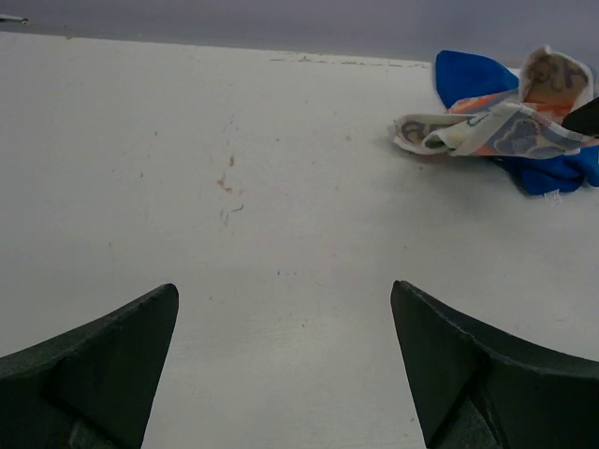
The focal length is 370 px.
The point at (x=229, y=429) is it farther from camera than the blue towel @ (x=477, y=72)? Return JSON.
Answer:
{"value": false}
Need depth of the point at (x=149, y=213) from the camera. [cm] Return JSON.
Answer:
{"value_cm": 41.0}
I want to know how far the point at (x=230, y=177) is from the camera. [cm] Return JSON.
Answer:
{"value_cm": 44.7}
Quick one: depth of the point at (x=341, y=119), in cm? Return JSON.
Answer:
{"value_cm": 51.4}
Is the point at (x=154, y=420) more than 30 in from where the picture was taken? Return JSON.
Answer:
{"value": false}
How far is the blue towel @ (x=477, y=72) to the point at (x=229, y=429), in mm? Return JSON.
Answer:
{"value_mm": 594}
